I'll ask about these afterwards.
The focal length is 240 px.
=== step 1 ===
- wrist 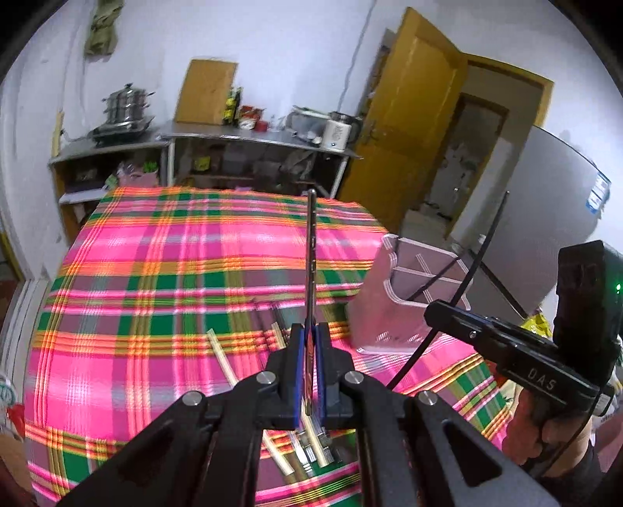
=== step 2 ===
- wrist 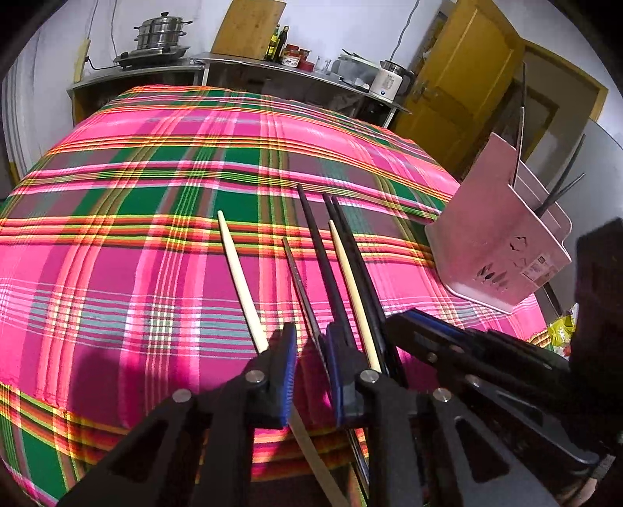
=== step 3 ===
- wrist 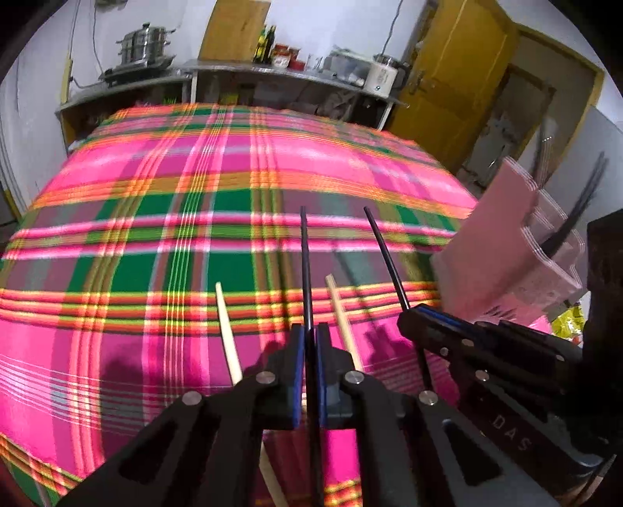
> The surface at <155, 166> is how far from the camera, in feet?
~0.7 feet.
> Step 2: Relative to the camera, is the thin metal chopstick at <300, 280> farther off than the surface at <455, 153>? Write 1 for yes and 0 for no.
0
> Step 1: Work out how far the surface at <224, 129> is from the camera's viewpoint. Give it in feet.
~3.7 feet.
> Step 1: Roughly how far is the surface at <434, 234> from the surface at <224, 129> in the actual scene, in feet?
~8.8 feet.
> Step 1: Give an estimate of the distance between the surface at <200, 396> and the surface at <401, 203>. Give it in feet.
~7.1 feet.
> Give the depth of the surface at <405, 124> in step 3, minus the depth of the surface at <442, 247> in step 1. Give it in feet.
-4.2 feet.
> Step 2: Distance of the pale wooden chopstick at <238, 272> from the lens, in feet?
~0.4 feet.
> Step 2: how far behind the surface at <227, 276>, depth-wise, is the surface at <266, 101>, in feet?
~0.8 feet.
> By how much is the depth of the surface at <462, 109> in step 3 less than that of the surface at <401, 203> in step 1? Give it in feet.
2.6 feet.
